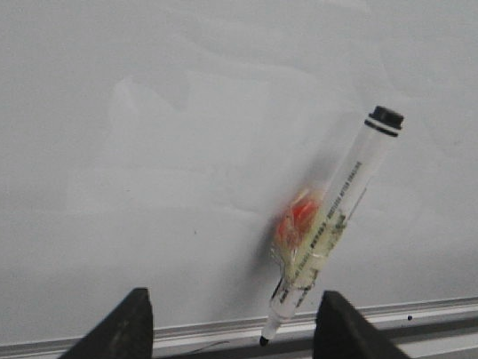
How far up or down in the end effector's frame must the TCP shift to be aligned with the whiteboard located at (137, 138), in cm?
up: 3.5cm
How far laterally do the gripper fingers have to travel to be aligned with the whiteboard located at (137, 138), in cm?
left: 3.6cm
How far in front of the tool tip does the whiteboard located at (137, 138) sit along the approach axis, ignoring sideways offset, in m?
roughly 0.063m
